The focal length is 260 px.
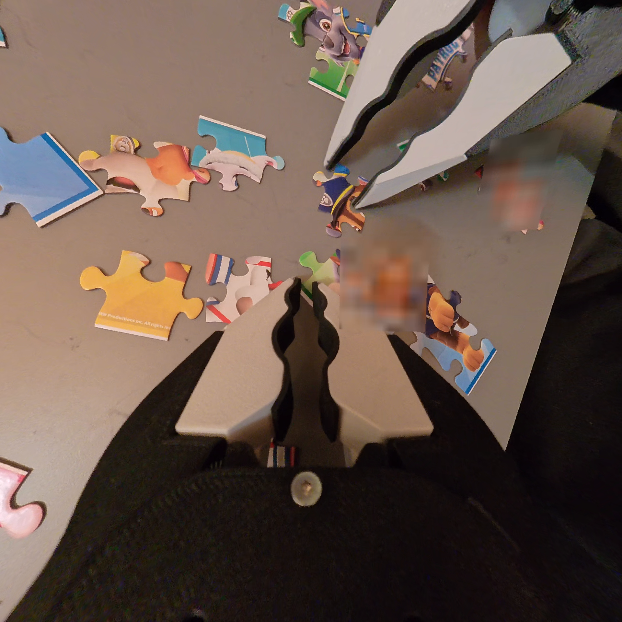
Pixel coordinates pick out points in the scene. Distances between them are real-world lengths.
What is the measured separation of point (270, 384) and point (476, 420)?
2.19 inches

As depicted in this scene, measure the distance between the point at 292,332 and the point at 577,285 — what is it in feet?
1.150

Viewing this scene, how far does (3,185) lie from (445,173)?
26.3 cm

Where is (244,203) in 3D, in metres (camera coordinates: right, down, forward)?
(-0.039, -0.063, 0.153)

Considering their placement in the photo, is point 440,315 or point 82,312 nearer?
point 82,312

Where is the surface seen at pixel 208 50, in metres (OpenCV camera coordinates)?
(-0.063, -0.160, 0.160)

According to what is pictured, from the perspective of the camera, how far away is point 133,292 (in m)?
0.128

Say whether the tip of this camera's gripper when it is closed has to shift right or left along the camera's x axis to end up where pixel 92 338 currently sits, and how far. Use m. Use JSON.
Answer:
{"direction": "left", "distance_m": 0.101}

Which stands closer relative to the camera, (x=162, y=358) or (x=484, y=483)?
(x=484, y=483)

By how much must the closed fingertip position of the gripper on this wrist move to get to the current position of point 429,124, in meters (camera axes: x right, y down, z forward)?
(0.093, -0.132, 0.053)

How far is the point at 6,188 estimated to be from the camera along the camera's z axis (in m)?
0.120

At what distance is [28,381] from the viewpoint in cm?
11.1

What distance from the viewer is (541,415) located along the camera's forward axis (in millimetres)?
213

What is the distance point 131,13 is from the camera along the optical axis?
5.89 inches

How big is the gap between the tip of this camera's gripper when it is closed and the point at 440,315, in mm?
94

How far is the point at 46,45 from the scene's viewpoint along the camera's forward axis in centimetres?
13.4

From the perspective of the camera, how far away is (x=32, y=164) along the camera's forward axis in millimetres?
124

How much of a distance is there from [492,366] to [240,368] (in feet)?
0.603

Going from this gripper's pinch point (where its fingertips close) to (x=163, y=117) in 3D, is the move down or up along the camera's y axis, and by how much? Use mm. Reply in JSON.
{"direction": "up", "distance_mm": 94}

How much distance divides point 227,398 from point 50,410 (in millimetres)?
99

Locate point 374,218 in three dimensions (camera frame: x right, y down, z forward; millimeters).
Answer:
(43, -63, 177)

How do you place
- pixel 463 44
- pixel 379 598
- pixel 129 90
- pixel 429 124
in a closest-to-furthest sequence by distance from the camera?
1. pixel 379 598
2. pixel 129 90
3. pixel 429 124
4. pixel 463 44

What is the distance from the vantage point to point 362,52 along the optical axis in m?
0.196

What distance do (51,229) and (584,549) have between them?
0.361m

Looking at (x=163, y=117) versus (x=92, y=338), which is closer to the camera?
(x=92, y=338)

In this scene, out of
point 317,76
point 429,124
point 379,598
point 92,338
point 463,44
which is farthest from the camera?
point 463,44

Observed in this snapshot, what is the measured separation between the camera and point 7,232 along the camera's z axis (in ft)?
0.386
